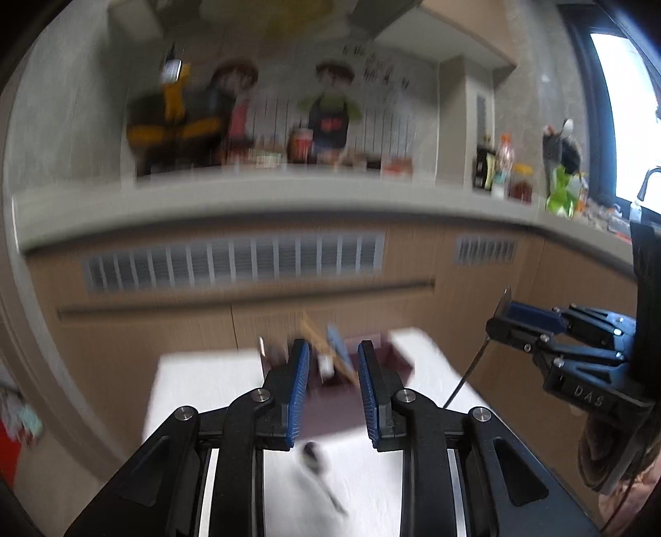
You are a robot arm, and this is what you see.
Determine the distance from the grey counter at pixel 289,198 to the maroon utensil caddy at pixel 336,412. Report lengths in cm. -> 30.3 centimeters
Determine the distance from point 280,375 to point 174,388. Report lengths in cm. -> 38.5 centimeters
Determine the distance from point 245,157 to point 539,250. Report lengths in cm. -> 104.6 centimeters
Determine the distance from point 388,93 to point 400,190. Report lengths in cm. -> 77.7 centimeters
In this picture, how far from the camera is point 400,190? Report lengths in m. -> 0.412 meters
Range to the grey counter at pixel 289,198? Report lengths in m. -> 0.365 meters
